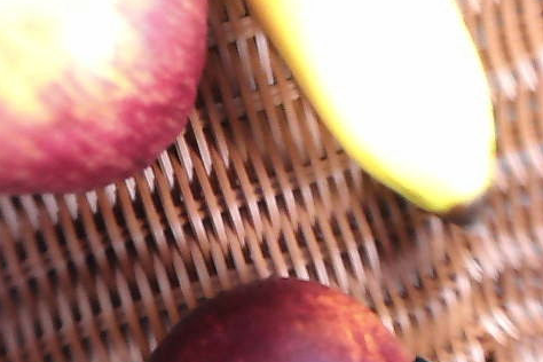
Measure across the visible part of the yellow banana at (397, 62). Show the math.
Physical size ~ 3.5 cm
Endpoints: (317, 111), (464, 22)
Size in pixels = sqrt((464 - 317)**2 + (111 - 22)**2) = 172 px
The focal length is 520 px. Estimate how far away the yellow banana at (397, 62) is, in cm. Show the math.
Depth = focal length * physical size / size in pixels = 520 * 3.5 / 172 = 10.6 cm
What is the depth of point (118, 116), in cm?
8.6
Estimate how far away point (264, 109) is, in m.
0.144
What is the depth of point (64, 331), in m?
0.140
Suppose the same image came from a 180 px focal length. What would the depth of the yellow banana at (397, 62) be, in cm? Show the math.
Depth = focal length * physical size / size in pixels = 180 * 3.5 / 172 = 3.7 cm
